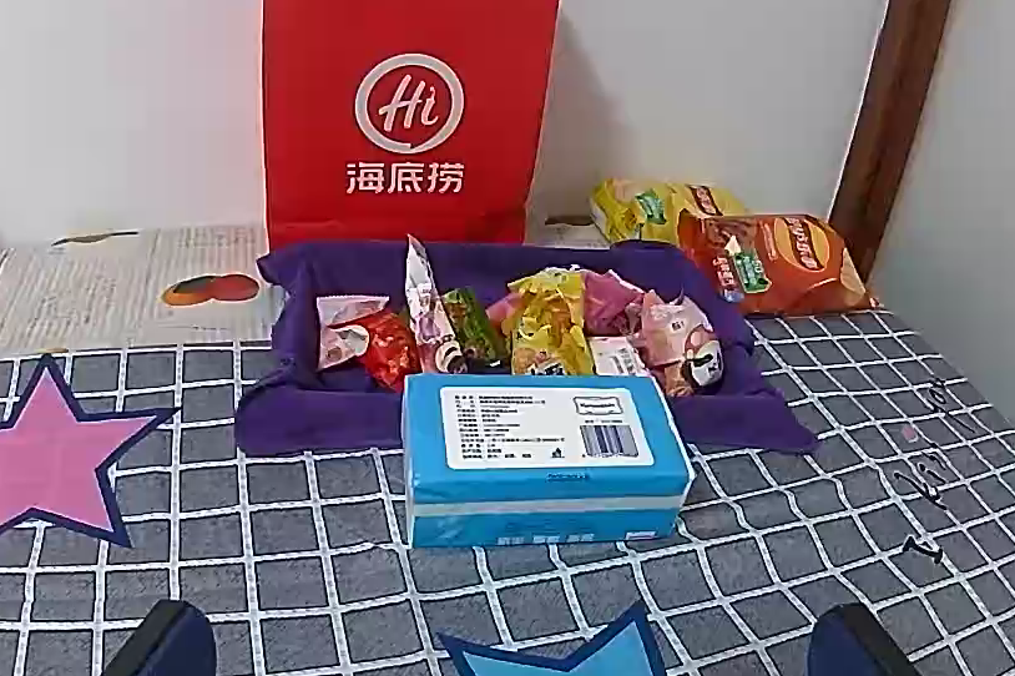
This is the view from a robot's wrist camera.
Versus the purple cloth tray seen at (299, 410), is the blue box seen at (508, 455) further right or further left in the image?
right
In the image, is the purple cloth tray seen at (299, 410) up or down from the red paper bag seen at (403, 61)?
down
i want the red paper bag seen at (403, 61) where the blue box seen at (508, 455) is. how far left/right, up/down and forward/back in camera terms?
0.080 metres right, then 0.284 metres down, then 0.128 metres back
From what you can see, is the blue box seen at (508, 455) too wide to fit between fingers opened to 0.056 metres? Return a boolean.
true
